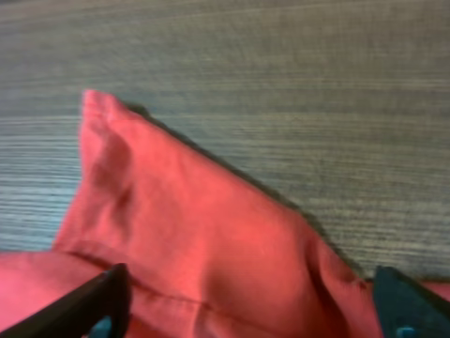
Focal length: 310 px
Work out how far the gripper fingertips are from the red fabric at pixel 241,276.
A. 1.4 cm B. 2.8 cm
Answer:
B.
